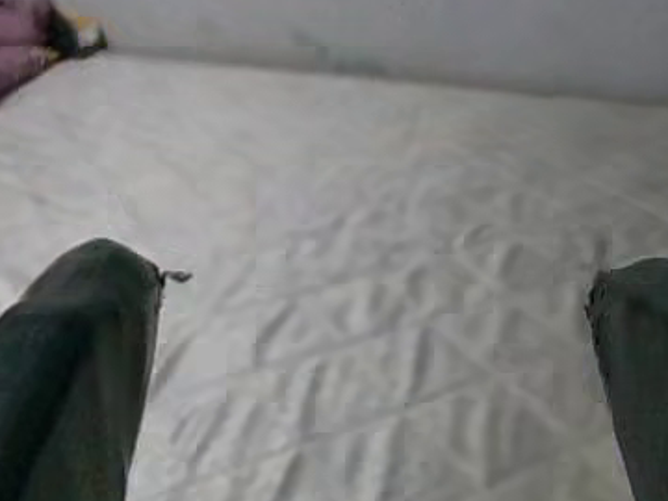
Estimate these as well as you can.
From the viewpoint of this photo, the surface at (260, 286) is 0.79 metres away.
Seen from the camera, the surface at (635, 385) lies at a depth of 0.09 metres.
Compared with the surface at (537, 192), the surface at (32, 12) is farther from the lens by 0.40 metres.
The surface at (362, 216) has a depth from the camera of 0.91 metres.
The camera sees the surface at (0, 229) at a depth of 0.89 metres.
